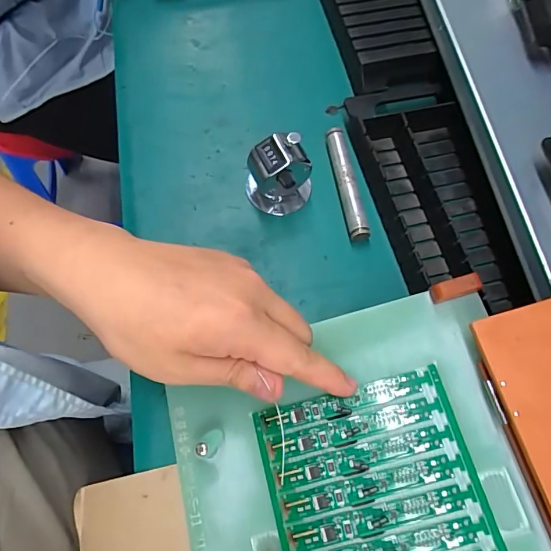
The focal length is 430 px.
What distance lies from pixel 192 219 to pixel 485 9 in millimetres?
311

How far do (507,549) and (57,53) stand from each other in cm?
72.8

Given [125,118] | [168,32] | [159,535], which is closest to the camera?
[159,535]

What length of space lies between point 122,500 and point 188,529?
46mm

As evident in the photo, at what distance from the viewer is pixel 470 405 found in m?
0.261

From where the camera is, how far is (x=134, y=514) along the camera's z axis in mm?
267

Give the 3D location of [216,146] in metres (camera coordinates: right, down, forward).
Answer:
(-0.052, -0.113, 0.375)

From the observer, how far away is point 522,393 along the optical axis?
24.2cm

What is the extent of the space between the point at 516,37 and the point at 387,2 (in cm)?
11.7

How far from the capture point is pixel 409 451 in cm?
25.8

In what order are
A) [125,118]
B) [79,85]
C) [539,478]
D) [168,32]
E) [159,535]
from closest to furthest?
[539,478] < [159,535] < [125,118] < [168,32] < [79,85]

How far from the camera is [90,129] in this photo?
0.683 meters

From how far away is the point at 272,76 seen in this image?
15.75 inches

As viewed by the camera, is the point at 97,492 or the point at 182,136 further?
the point at 182,136

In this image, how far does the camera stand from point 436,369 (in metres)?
0.271

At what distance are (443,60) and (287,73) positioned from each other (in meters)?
0.136

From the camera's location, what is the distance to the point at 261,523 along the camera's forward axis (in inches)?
10.10

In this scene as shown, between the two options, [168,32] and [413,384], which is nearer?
[413,384]

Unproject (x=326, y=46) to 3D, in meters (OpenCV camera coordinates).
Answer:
(0.047, -0.212, 0.397)

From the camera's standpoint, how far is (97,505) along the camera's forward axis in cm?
27.1

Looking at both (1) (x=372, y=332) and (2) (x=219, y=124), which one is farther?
(2) (x=219, y=124)

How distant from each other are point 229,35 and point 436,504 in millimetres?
422

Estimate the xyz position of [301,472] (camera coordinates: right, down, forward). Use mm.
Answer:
(16, 120, 261)
